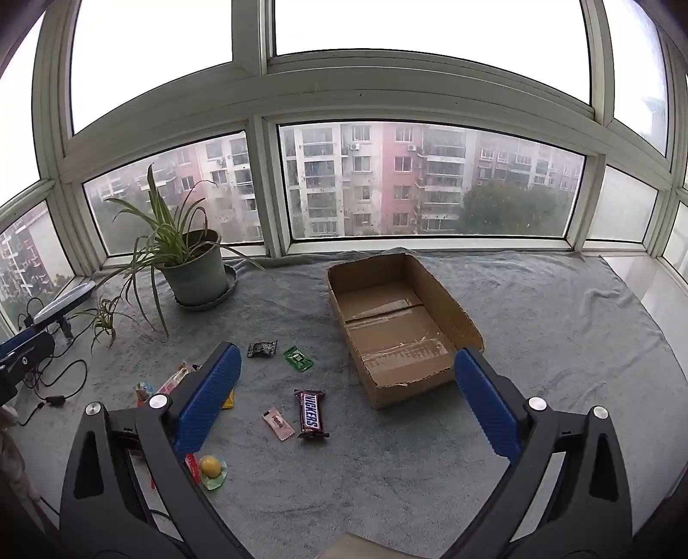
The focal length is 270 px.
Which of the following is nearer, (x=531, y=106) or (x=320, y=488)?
(x=320, y=488)

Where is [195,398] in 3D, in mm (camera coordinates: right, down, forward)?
(-50, 42, 70)

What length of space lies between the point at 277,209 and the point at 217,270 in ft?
0.60

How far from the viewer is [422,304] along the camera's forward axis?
0.47m

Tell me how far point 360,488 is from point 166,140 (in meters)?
0.71

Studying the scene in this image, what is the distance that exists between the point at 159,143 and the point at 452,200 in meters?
0.70

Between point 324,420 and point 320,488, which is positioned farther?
point 324,420

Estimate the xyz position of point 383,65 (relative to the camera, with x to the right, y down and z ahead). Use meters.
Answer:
(0.073, -0.397, 0.392)

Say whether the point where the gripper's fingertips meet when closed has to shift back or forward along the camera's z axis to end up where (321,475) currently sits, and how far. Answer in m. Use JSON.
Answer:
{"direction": "forward", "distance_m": 0.111}

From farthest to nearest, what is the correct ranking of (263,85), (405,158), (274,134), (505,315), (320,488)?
(405,158), (274,134), (505,315), (263,85), (320,488)

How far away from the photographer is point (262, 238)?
2.087ft

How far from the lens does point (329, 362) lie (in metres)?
0.38

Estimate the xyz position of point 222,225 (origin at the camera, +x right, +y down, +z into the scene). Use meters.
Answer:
(-0.311, -0.118, 0.614)

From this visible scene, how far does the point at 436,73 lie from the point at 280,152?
0.35 m

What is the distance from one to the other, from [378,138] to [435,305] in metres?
0.35

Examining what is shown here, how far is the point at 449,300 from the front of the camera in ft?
1.31

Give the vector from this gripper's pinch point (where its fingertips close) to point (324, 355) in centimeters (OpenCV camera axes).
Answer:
(-3.3, 9.1, 26.3)

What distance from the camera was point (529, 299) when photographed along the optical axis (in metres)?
0.46

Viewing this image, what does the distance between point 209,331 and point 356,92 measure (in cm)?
50.6

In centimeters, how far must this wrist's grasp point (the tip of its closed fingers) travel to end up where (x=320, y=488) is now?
23.3

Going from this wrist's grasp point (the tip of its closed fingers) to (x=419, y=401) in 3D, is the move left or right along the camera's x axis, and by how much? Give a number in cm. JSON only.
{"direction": "right", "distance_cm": 9.9}

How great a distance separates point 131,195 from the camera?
54.5cm

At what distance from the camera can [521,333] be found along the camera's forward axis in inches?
15.48

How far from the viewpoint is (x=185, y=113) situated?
1.276ft

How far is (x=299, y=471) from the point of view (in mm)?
244

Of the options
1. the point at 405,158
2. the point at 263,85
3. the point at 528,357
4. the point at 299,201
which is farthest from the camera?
the point at 299,201

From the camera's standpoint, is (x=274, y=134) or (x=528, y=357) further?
(x=274, y=134)
